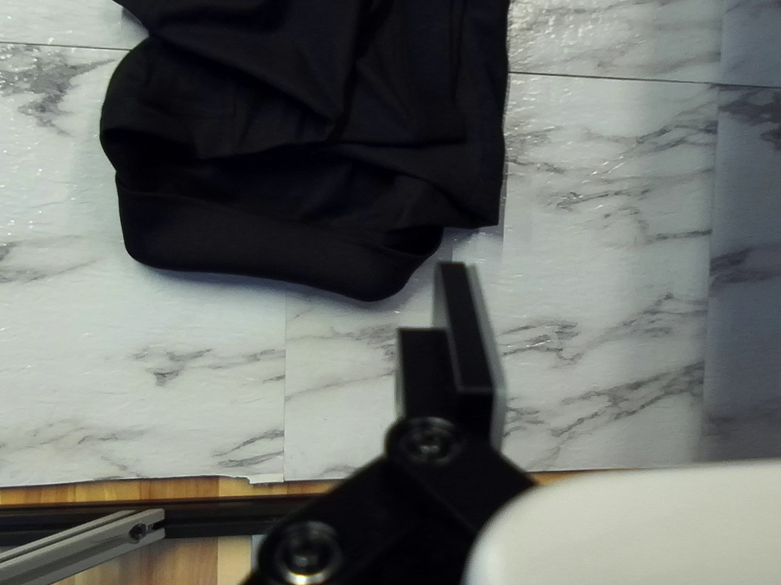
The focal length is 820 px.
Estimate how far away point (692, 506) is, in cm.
7.4
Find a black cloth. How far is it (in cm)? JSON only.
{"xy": [305, 107], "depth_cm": 49.6}
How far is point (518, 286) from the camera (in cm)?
56.7
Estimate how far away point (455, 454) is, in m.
0.100
